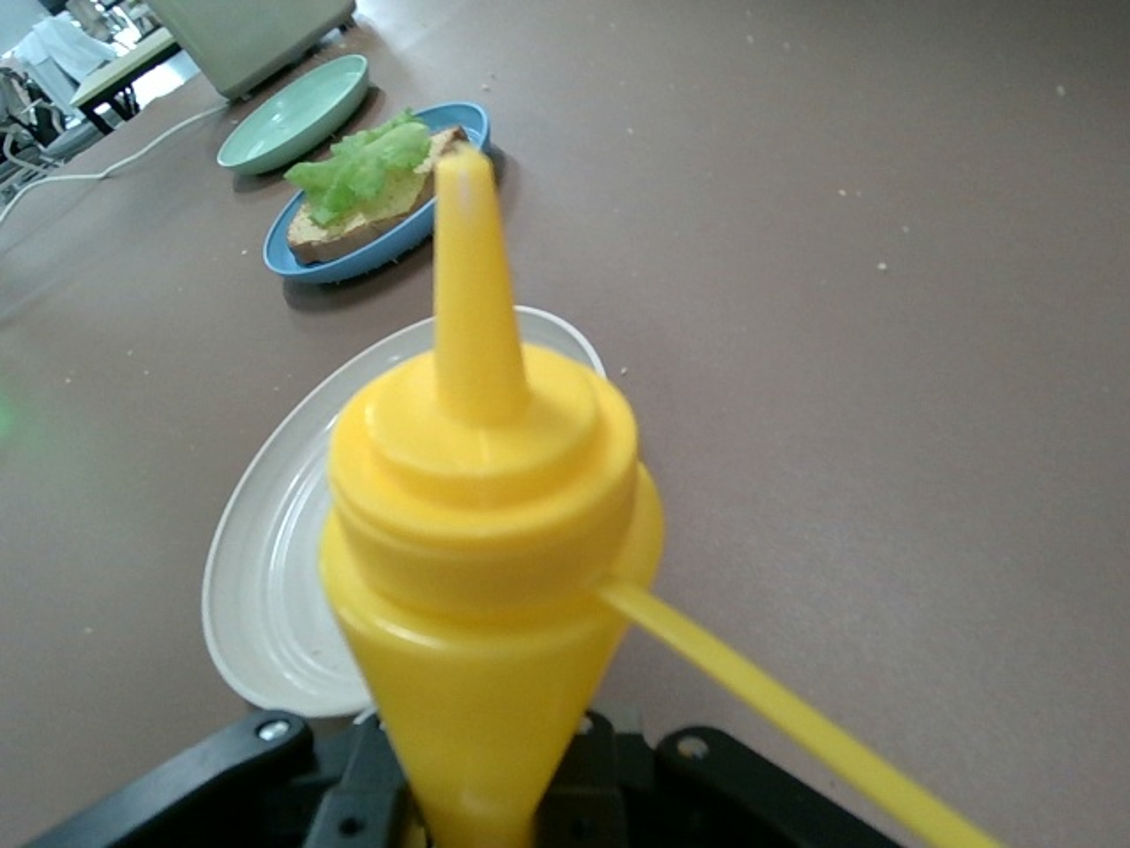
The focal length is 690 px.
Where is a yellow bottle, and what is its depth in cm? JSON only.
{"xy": [491, 486], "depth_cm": 7.1}
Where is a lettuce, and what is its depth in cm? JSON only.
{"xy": [350, 177], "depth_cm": 48.4}
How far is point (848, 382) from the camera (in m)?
0.252
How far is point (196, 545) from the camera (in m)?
0.367
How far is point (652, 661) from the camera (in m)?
0.217
